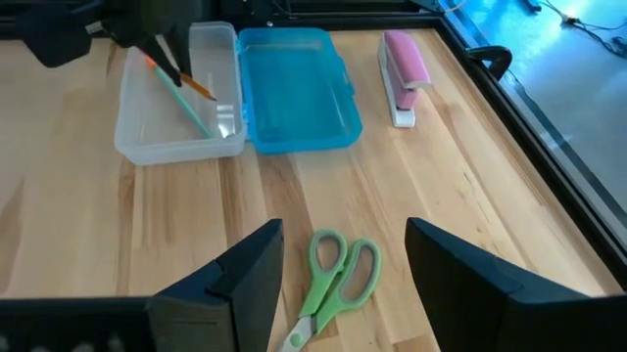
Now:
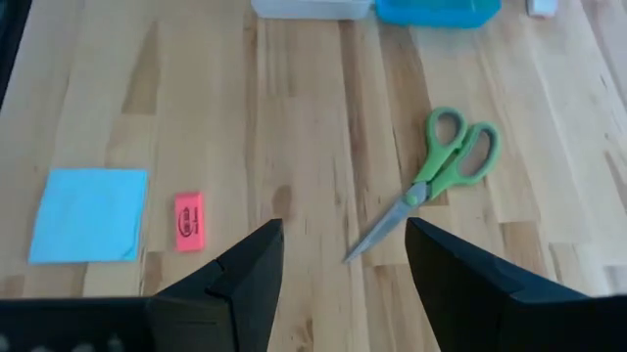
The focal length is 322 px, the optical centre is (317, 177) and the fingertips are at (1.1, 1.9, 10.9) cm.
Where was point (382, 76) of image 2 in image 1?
[263, 206]
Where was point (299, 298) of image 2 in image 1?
out of view
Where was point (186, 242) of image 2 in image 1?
out of view
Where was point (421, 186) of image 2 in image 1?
[306, 321]
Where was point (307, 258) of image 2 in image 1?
out of view
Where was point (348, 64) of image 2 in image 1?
[228, 198]
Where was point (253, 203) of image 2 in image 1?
out of view
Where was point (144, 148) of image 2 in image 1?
out of view
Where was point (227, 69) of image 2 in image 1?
[99, 224]
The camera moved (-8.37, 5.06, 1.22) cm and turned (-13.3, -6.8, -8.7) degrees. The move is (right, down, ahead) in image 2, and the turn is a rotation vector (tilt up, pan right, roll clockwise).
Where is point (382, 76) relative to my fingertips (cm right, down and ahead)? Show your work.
Match in image 1: (263, 206)
Lens distortion: small
With the camera's turn undone = (263, 206) rotated by (13.3, 6.8, 8.7) degrees = (303, 126)
Disparity in x = 303 − 382 = -79 px
Pixels from centre = 303 − 317 = -14 px
Depth = (focal length × move right − pixels from centre × move ahead) / disparity = (322 × (-8.37) − (-14) × 1.22) / (-79) = (-2695.14 − (-17.08)) / (-79) = -2678.06 / (-79) = 33.9 cm
Right of the camera = (x − centre x) × depth / focal length = (382 − 317) × 33.9 / 322 = 6.8 cm
Down from the camera = (y − centre y) × depth / focal length = (76 − 177) × 33.9 / 322 = -10.6 cm
From the fingertips = (right, down, depth) − fingertips = (6.8, -10.6, 33.9) − (1.1, 1.9, 10.9) = (5.7, -12.5, 23.0) cm
Between the fingers? no
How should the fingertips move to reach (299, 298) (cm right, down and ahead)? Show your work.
Match in image 1: out of view, so can't triangulate
Estimated depth ≈ 25.6 cm
Right of the camera = (x − centre x) × depth / focal length = (299 − 317) × 25.6 / 322 = -1.4 cm
Down from the camera = (y − centre y) × depth / focal length = (298 − 177) × 25.6 / 322 = 9.6 cm
From the fingertips = (right, down, depth) − fingertips = (-1.4, 9.6, 25.6) − (1.1, 1.9, 10.9) = (-2.5, 7.7, 14.7) cm
Between the fingers? no
